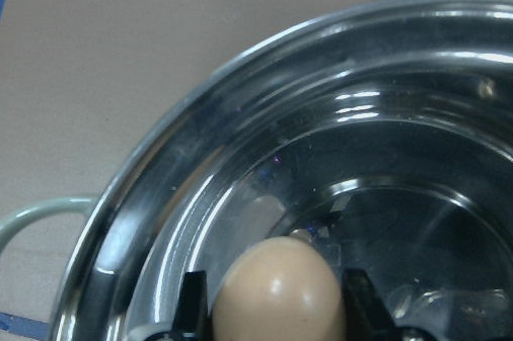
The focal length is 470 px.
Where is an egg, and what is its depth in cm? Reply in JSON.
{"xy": [278, 310], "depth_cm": 13.3}
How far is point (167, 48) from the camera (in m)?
0.272
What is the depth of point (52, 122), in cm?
27.3
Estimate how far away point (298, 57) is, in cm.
14.3
